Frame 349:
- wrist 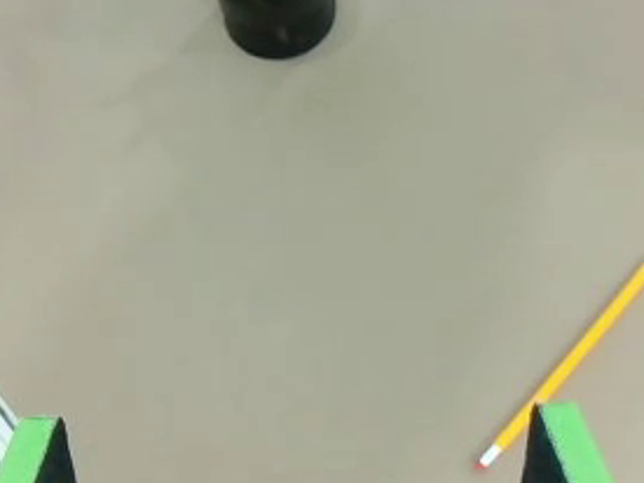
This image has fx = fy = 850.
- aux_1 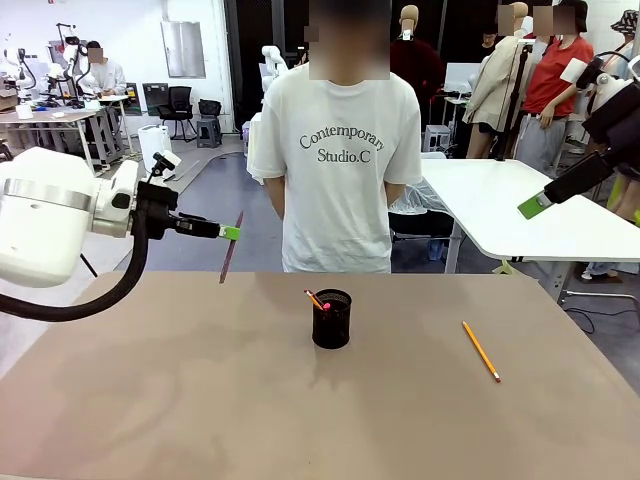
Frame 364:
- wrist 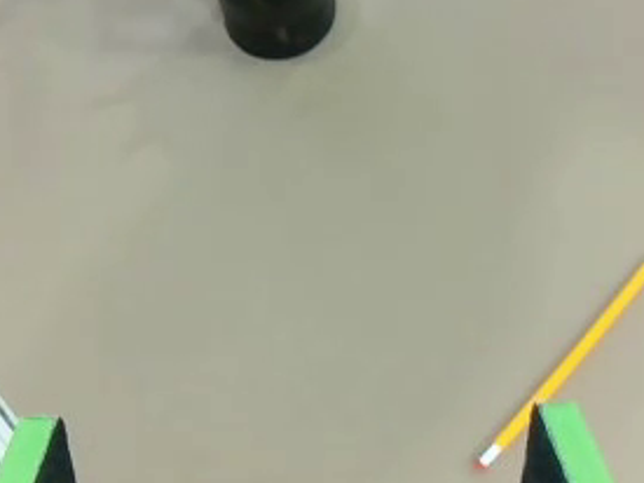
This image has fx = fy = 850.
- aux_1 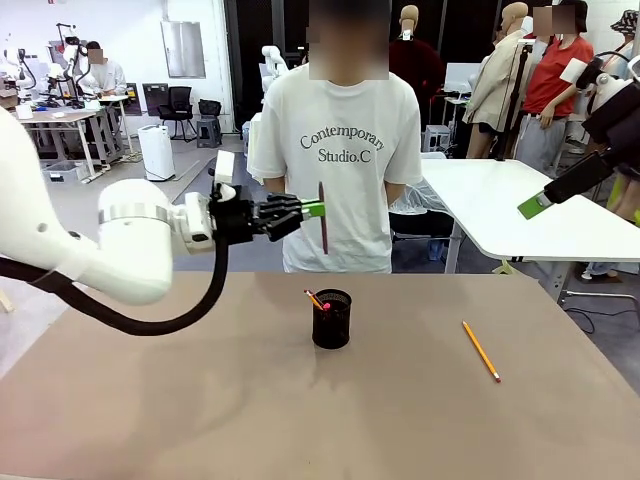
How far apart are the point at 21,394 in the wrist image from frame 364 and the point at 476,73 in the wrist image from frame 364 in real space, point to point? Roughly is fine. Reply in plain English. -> approx 38 cm
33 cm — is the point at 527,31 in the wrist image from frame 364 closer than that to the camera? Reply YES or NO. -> NO
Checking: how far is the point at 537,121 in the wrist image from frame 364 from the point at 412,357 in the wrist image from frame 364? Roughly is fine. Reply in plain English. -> I get 18 cm.
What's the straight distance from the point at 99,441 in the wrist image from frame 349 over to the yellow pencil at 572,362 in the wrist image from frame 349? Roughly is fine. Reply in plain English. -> The distance is about 31 cm.
